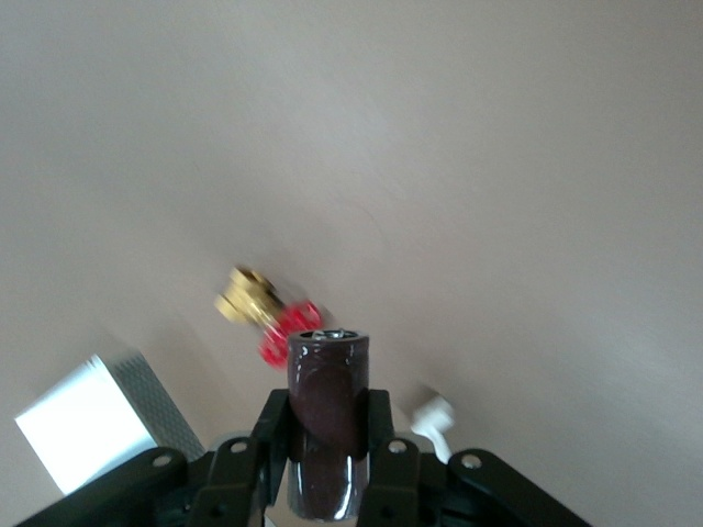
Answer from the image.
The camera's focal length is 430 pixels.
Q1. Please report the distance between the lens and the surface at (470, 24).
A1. The distance from the camera to the surface at (470, 24) is 11.2 inches.

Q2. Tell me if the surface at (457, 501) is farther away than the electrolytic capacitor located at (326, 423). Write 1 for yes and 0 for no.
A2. 0

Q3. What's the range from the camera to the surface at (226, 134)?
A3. The surface at (226, 134) sits 12.7 inches from the camera.

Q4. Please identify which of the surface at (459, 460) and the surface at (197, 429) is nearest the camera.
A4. The nearer to the camera, of the surface at (459, 460) and the surface at (197, 429), is the surface at (459, 460).

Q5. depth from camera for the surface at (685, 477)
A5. Along the camera's viewing axis, the surface at (685, 477) is 11.2 inches out.

